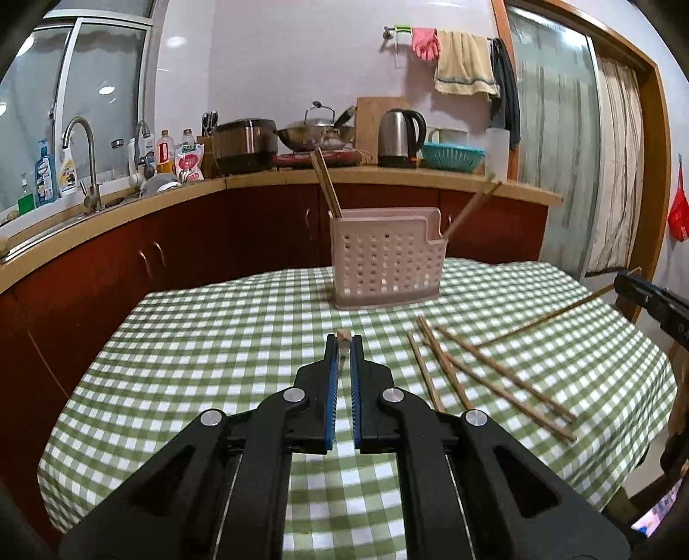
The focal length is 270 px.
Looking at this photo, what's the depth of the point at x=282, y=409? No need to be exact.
The estimated depth of the point at x=282, y=409 from the camera is 7 centimetres.
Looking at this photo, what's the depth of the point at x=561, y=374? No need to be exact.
The estimated depth of the point at x=561, y=374 from the camera is 24 centimetres.
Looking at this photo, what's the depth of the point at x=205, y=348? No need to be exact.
The estimated depth of the point at x=205, y=348 from the camera is 32 centimetres.
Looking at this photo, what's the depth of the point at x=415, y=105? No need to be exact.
The estimated depth of the point at x=415, y=105 from the camera is 105 centimetres.
